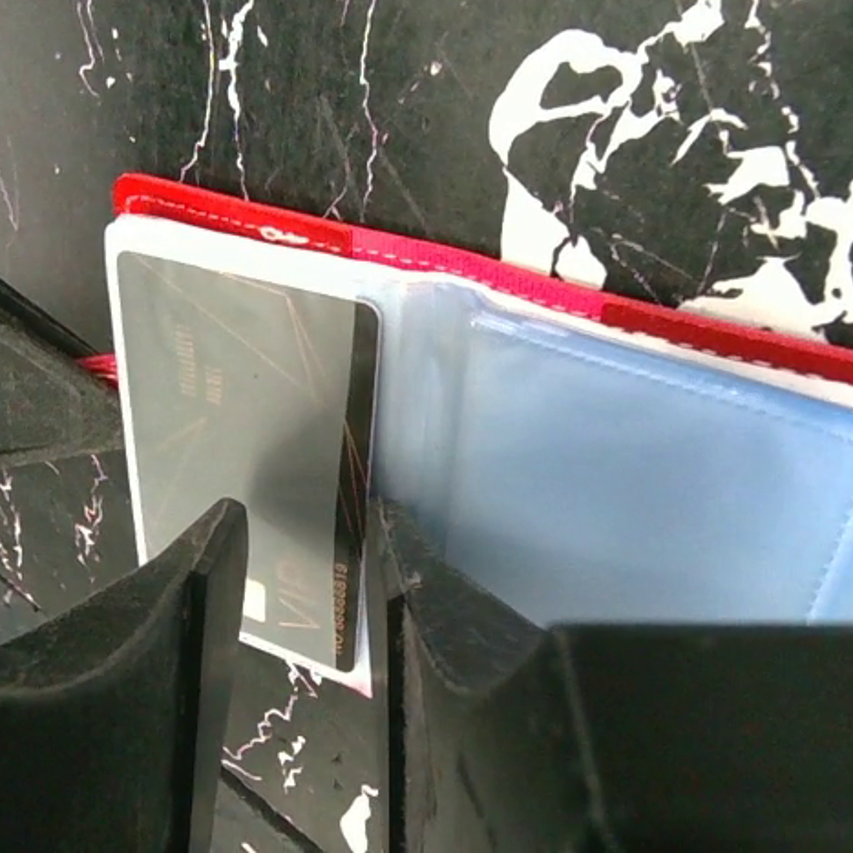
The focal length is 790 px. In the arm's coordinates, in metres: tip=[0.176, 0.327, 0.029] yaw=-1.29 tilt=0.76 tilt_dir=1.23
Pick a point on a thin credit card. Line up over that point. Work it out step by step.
Thin credit card: at (247, 355)
Going straight down, the gripper lands at: (312, 508)
Gap right in the image: about -0.012 m
Gap up in the image: about 0.030 m
Image right, in the arm's axes = (cos(yaw), sin(yaw)) = (cos(-1.29), sin(-1.29)) = (0.277, -0.961)
Image up, in the arm's axes = (-sin(yaw), cos(yaw)) = (0.961, 0.277)
Move = gap right * image right + gap up * image up = -0.012 * (0.277, -0.961) + 0.030 * (0.961, 0.277) = (0.026, 0.020) m
Goal = tip + move = (0.176, 0.327) + (0.026, 0.020) = (0.202, 0.347) m
Length of the move = sqrt(0.026^2 + 0.020^2) = 0.033 m
Already lined up (within 0.02 m)? 0.033 >= 0.02, so no
